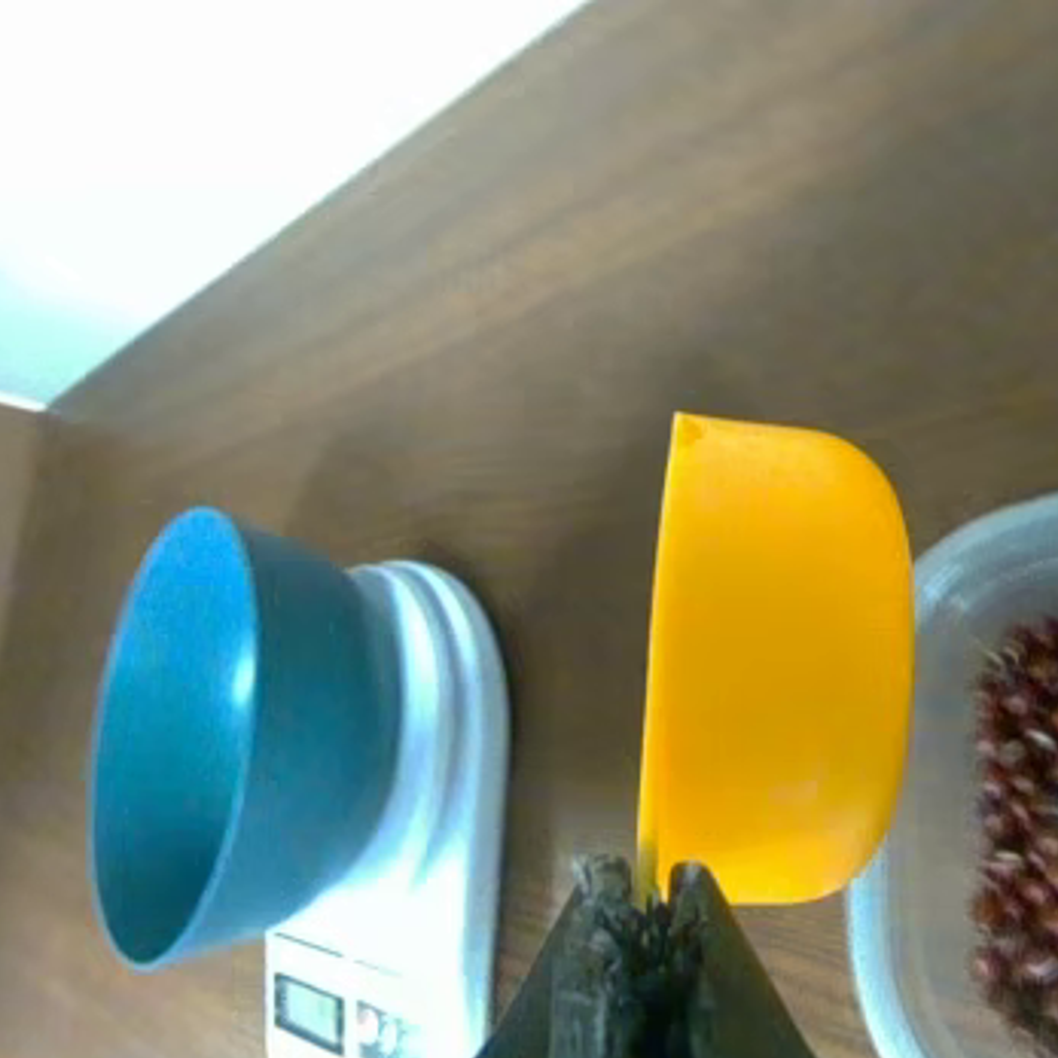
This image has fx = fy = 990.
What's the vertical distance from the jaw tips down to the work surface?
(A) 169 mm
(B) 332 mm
A
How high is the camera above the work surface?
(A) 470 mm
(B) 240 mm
B
